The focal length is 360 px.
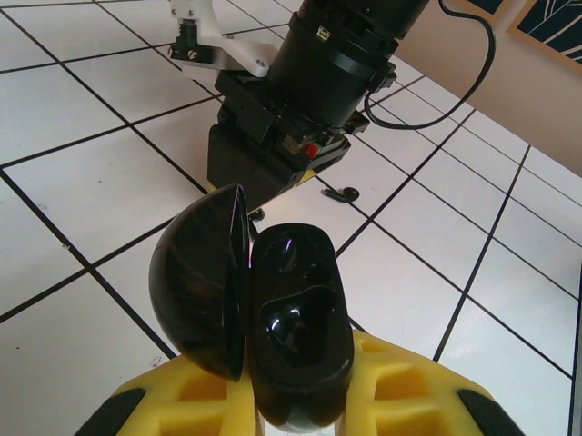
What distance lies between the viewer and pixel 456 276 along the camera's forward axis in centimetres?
31.1

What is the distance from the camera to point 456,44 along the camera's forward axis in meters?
0.611

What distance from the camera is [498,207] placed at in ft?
1.335

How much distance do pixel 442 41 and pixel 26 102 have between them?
622 mm

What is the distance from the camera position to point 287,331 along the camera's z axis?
2.83 inches

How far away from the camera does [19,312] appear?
0.611 feet

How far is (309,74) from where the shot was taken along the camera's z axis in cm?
18.9

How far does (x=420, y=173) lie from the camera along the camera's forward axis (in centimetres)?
40.0

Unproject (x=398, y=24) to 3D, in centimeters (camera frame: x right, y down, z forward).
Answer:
(5.3, -9.5, 17.3)

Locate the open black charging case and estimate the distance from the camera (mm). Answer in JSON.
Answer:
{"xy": [293, 318], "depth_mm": 74}

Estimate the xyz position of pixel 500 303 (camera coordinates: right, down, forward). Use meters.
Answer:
(0.182, 0.072, 0.307)

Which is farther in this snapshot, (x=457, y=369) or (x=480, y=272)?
(x=480, y=272)

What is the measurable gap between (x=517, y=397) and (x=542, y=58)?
0.539 metres

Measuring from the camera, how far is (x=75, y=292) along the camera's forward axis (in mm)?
202

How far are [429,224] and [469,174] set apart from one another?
5.38 inches

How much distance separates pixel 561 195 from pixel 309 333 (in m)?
0.548

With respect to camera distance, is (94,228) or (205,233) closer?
(205,233)

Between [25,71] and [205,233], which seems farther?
[25,71]
